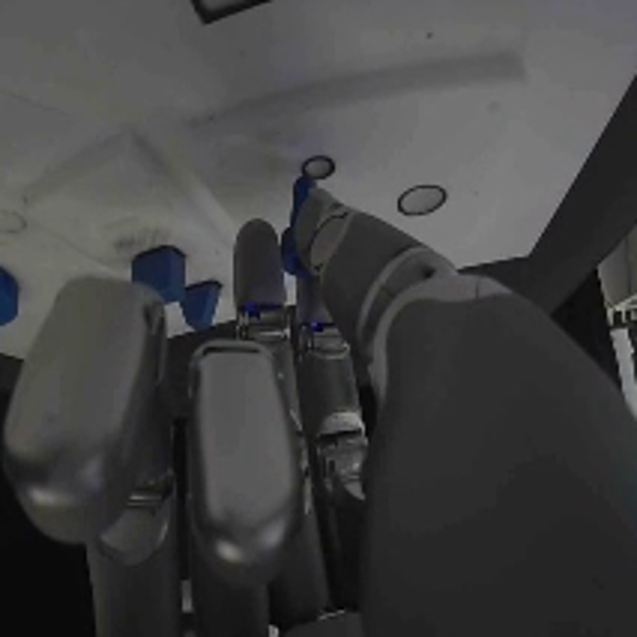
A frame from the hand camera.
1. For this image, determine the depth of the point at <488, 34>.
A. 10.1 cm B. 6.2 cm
A
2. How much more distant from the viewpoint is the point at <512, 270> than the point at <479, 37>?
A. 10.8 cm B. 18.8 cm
B
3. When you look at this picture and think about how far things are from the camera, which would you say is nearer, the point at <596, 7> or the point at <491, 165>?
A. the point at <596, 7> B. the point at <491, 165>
A
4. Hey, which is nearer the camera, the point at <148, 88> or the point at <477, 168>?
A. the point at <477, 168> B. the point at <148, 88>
B
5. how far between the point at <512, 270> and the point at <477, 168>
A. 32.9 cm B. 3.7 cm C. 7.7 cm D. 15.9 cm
D
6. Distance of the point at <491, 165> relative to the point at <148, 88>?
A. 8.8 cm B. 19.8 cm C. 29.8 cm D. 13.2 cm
D
